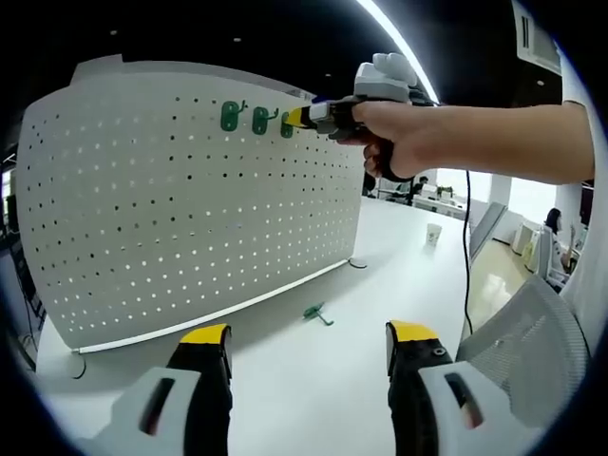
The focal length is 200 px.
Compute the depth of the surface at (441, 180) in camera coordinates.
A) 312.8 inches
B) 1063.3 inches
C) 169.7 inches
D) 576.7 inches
C)
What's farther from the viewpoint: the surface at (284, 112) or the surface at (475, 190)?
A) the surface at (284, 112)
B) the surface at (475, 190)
B)
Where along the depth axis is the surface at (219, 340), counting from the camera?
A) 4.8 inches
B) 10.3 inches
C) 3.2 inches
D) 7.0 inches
C)
